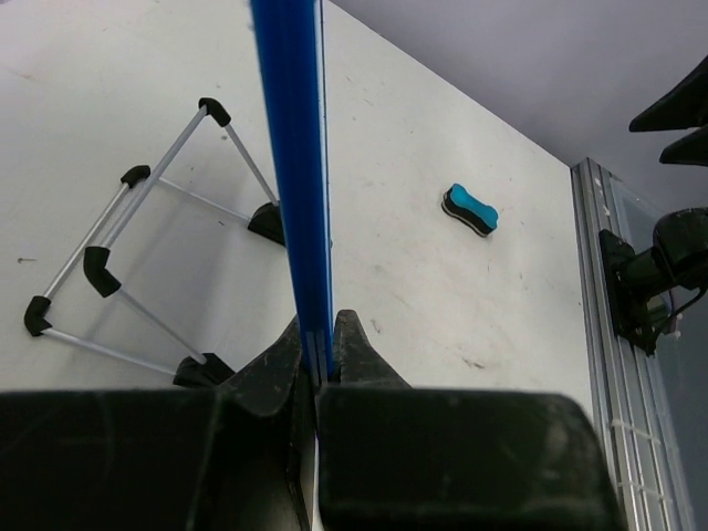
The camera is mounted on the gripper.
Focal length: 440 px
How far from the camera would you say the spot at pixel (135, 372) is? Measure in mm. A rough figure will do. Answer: 284 millimeters
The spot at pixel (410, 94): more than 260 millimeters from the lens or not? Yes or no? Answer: Yes
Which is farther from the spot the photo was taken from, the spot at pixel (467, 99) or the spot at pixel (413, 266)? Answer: The spot at pixel (467, 99)
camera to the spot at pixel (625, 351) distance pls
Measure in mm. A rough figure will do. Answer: 563 millimeters
